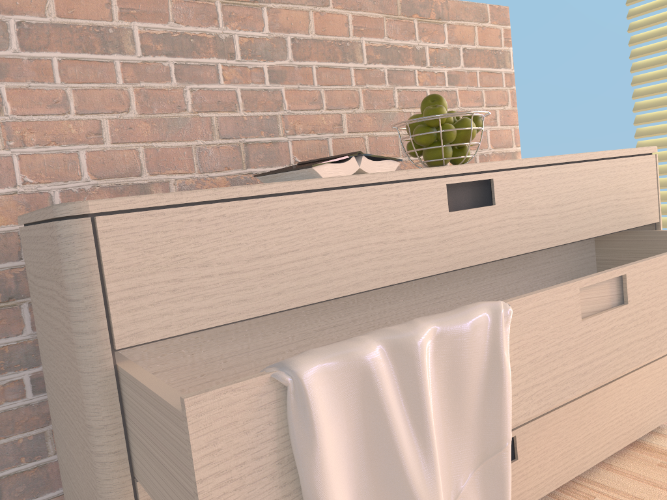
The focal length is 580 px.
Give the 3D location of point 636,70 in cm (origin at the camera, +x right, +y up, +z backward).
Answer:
(148, 88, -283)

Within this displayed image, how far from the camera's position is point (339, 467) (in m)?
0.50

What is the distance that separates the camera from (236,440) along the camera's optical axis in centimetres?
46

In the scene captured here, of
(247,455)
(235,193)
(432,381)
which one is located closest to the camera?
(247,455)

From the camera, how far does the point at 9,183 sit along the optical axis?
0.95m

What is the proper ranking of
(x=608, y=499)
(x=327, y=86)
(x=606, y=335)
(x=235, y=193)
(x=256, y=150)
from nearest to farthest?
1. (x=235, y=193)
2. (x=606, y=335)
3. (x=608, y=499)
4. (x=256, y=150)
5. (x=327, y=86)

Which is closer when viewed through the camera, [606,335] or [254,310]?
[254,310]

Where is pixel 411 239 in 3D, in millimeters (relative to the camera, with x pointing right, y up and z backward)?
(113, 15, -838)

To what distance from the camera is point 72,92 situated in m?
1.00

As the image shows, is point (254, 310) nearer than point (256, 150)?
Yes

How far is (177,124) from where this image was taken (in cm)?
111

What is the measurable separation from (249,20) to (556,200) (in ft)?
2.31

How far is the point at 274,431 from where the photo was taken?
18.9 inches

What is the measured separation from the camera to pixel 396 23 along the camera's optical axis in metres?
1.40

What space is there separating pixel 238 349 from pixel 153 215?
286 mm

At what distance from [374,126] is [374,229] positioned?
0.63 metres

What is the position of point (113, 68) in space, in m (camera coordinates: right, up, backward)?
(-0.40, 0.33, -1.04)

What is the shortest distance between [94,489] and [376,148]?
3.15 feet

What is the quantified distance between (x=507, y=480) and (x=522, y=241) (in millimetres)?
458

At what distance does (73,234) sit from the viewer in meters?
0.59

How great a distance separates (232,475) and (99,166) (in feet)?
2.42

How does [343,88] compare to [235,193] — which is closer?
[235,193]

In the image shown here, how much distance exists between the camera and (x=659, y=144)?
2.79 metres
